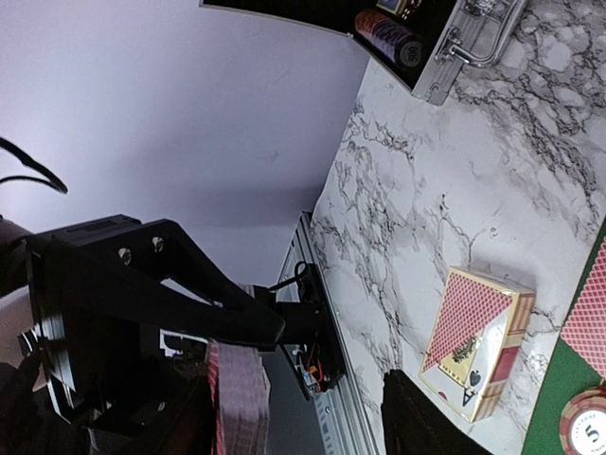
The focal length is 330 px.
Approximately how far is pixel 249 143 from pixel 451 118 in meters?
0.338

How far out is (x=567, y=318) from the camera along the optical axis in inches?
5.09

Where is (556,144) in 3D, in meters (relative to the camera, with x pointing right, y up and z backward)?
(0.159, 0.049, -0.150)

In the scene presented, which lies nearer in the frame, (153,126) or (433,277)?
(433,277)

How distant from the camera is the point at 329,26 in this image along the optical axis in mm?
376

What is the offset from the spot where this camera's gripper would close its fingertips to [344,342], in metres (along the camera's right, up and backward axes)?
(0.060, -0.094, -0.293)

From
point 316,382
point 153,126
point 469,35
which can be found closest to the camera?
point 469,35

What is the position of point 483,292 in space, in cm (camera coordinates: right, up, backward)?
(11.7, -4.2, -17.8)

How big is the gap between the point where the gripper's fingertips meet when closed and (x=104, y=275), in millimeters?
74

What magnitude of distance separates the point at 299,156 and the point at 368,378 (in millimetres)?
366

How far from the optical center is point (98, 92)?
403 millimetres

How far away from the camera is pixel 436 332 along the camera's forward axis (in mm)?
212

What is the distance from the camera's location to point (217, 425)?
0.076 metres

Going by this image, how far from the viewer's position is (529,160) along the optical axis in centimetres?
17.1

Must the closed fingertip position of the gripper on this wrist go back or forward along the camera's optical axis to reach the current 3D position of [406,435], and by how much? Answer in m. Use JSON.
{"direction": "back", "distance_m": 0.034}

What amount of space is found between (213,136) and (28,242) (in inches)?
16.53

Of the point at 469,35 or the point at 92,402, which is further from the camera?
the point at 469,35

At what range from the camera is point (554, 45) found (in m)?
0.144

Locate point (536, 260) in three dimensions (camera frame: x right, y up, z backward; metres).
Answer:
(0.147, -0.021, -0.161)

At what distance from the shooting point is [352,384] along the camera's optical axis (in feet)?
1.149

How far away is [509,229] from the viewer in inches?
7.24

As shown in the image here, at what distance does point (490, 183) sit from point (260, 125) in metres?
0.372

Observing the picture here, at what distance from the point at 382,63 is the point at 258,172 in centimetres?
29.9

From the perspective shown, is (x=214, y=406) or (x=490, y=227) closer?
(x=214, y=406)

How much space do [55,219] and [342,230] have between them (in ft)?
1.785

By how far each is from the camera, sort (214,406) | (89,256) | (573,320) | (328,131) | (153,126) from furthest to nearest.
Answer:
(328,131) → (153,126) → (573,320) → (89,256) → (214,406)

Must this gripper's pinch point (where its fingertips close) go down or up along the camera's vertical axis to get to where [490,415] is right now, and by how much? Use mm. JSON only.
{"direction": "down", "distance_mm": 75}
